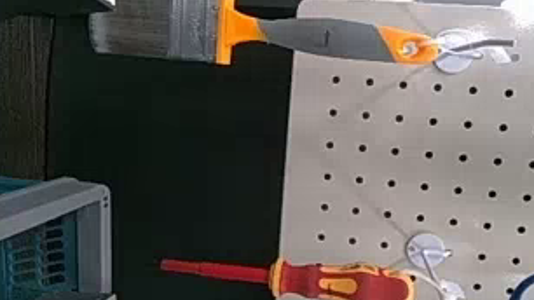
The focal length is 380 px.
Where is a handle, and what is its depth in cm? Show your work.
Location: (367, 286)
Edge pixels: (269, 283), (414, 290)
Span in the image = √((414 − 269)² + (290 − 283)²) = 145 px
Physical span ≈ 10.0 cm
Distance from the camera = focal length × physical span / span in the image = 380 × 10.0 / 145 = 26.2 cm
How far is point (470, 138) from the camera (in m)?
0.324
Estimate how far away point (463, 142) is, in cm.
32.5
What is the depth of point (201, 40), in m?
0.252
